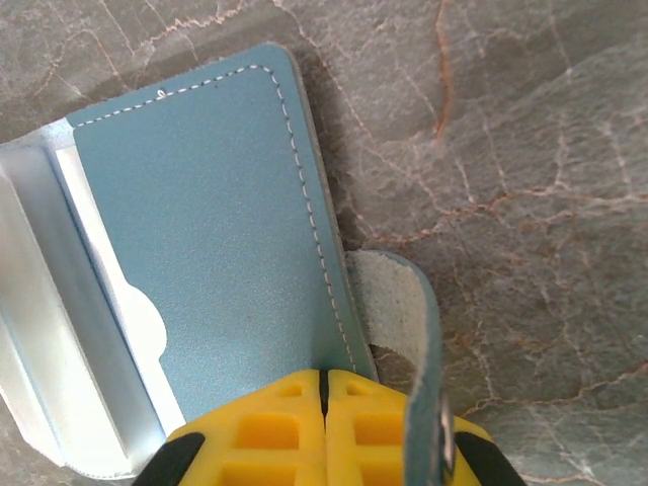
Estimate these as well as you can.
From where the picture was taken, the closure strap at <400, 315> is about 8.0 centimetres away.
Of the surface at <37, 89> and the surface at <322, 129>, the shallower in depth is the surface at <322, 129>.
The image puts the surface at <221, 403> at a depth of 10.2 centimetres.
The depth gap between the surface at <595, 392> and the farther surface at <168, 299> is 2.2 centimetres.
Straight-line distance, the surface at <37, 89> to the closure strap at <400, 315>: 10.8 centimetres.
The depth at the surface at <368, 65> is 6.9 centimetres.
The estimated depth of the surface at <390, 416> from the camera is 6.9 centimetres.
The direct distance between the surface at <595, 392> and the surface at <322, 129> works out to 7.1 centimetres.
